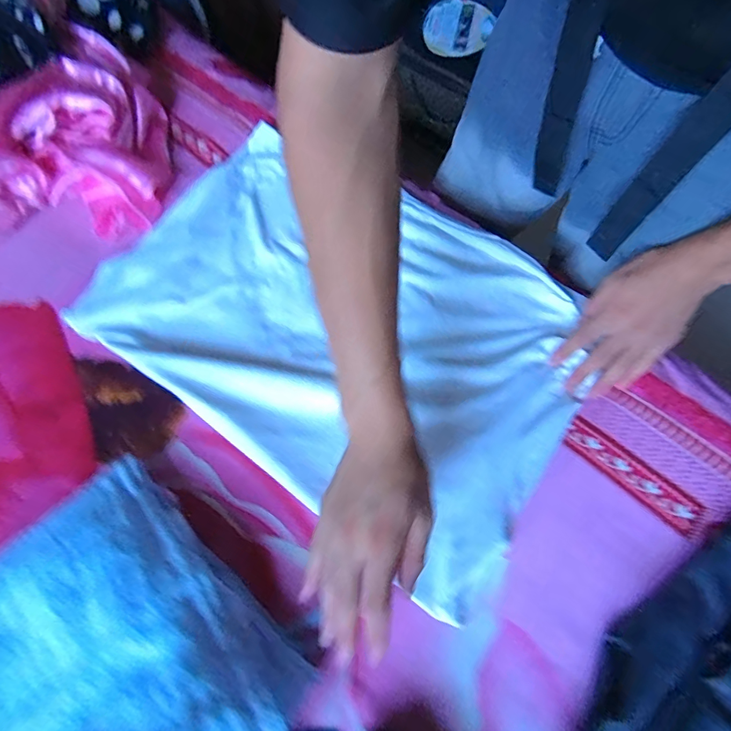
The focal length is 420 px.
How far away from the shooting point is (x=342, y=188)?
0.25 meters

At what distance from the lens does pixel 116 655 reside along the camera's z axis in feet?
1.05

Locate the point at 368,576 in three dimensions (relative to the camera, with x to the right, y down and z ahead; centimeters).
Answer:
(0.2, 14.4, 29.1)

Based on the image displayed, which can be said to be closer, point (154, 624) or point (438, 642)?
point (154, 624)

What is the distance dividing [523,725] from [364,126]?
0.45 meters

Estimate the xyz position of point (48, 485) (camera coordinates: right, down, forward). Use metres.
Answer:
(-0.327, 0.124, 0.439)

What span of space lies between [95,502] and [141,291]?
0.24 m

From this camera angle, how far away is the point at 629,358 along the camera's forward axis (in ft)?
1.44

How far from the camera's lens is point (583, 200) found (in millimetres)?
482

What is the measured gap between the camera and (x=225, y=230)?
542 mm

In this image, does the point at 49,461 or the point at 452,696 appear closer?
the point at 452,696

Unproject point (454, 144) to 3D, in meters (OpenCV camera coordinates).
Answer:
(0.120, -0.297, 0.571)

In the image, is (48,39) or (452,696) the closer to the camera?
(452,696)

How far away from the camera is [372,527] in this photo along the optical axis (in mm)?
296

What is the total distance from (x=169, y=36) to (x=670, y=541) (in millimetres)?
975

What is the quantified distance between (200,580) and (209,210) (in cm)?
43.5

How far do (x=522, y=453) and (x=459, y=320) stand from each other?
0.526 feet

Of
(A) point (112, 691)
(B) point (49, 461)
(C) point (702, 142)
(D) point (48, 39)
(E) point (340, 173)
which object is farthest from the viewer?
(D) point (48, 39)

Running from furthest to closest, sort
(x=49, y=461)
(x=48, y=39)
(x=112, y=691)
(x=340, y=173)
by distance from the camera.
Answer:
(x=48, y=39) → (x=49, y=461) → (x=112, y=691) → (x=340, y=173)

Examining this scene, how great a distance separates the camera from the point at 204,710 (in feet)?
0.99

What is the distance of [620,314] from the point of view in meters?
0.43

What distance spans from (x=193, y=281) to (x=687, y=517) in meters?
0.57

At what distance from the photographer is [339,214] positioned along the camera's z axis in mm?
253
